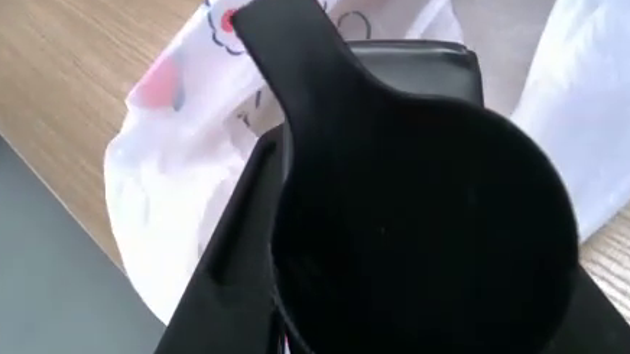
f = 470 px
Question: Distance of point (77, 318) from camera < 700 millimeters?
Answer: No

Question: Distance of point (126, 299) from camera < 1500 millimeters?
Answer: Yes

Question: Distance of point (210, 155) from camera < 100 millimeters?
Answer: No

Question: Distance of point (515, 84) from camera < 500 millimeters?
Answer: Yes

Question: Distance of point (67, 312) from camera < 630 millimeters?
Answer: No

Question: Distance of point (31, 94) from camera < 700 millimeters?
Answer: Yes

